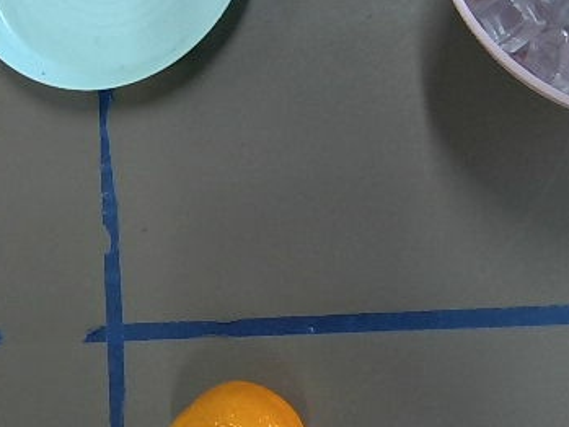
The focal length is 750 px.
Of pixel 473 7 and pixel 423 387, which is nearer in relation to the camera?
pixel 473 7

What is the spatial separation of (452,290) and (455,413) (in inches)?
2.44

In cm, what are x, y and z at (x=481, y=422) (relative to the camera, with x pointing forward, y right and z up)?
(39.8, 10.0, -10.6)

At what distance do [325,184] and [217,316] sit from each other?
3.73 inches

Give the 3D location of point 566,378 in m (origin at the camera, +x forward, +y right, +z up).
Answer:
(0.391, 0.140, -0.082)

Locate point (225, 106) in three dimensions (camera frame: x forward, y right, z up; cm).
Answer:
(42.6, -3.4, 6.1)

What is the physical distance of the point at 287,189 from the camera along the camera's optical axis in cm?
41.8

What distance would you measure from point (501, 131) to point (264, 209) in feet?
0.435

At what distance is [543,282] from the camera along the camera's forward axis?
0.394 meters

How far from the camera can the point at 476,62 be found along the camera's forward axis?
403 mm

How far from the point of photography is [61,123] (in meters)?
0.444

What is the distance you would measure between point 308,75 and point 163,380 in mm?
189

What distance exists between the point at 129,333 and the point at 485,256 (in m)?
0.200

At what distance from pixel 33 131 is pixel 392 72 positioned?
21.5 centimetres

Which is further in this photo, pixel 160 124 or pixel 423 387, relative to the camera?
pixel 160 124

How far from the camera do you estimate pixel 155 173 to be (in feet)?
1.417

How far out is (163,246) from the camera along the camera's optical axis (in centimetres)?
43.0

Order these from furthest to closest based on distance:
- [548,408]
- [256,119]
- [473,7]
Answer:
[256,119] → [548,408] → [473,7]

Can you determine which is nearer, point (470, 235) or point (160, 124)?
point (470, 235)

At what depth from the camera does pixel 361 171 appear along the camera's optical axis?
41.2 cm

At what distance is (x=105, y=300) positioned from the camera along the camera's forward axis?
0.435m

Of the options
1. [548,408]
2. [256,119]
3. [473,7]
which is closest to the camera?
[473,7]

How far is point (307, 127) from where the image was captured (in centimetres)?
41.7
